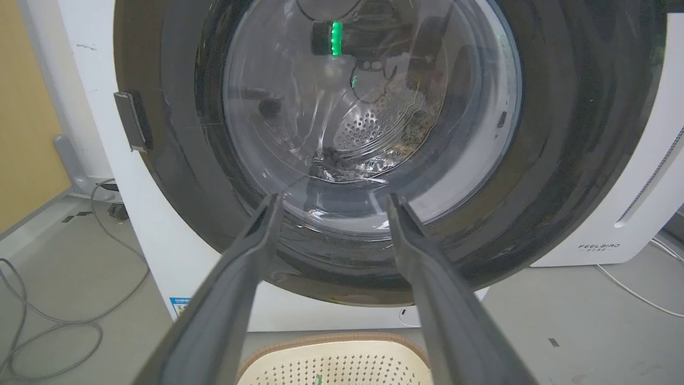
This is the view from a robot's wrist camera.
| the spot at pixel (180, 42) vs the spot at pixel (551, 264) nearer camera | the spot at pixel (180, 42) |
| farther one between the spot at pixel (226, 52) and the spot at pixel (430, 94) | the spot at pixel (430, 94) |
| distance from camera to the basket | 16.8 in |
